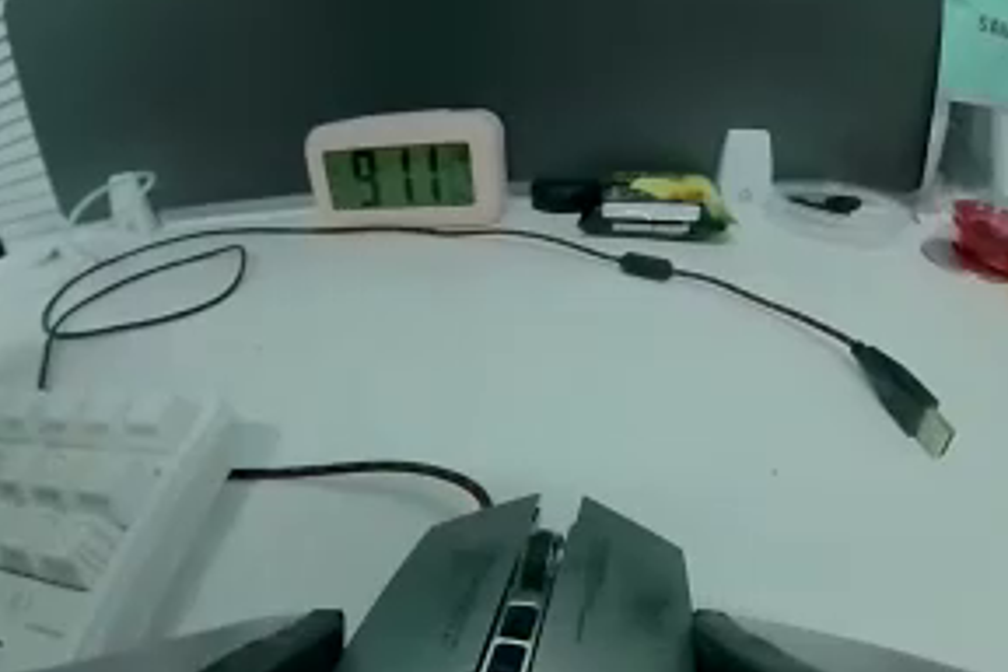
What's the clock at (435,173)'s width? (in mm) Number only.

74

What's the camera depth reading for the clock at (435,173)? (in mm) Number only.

344

